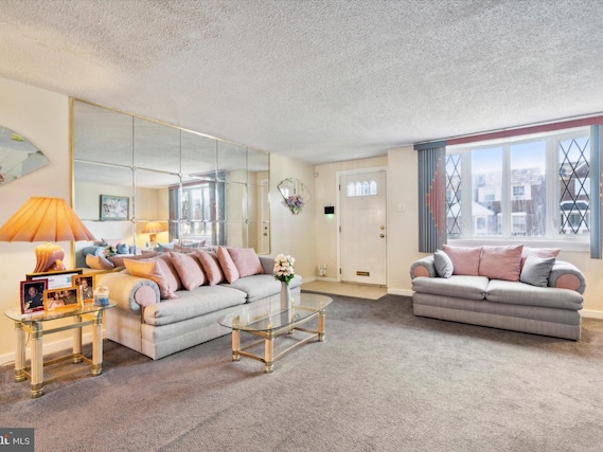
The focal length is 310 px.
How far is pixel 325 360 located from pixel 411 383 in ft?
2.36

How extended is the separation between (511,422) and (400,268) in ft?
11.3

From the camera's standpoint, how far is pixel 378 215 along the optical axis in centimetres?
586

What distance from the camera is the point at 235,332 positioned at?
8.93ft

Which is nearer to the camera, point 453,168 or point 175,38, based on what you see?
point 175,38

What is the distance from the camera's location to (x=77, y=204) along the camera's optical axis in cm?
314

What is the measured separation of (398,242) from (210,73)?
3911mm

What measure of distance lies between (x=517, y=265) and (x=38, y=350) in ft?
16.0

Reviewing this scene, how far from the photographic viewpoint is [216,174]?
4.57 meters

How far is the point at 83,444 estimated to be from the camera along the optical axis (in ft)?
5.53

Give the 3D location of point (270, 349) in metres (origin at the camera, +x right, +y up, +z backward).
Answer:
(-0.25, -1.00, -2.51)

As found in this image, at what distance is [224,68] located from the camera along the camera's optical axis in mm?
2557

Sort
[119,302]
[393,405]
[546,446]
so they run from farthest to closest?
[119,302] → [393,405] → [546,446]

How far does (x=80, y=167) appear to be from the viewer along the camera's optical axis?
315 centimetres

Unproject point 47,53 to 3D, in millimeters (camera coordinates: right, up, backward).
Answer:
(-1886, 1280, -2290)

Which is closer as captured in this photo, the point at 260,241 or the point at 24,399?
the point at 24,399

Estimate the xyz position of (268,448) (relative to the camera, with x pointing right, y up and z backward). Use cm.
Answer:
(-18, -118, -165)

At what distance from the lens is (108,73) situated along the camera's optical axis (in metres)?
2.60

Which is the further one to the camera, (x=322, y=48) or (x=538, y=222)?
(x=538, y=222)

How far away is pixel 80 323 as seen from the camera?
245 centimetres

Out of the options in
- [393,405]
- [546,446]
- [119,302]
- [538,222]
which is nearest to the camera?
[546,446]

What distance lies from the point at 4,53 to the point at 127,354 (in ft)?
8.52

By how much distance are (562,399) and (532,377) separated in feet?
1.00
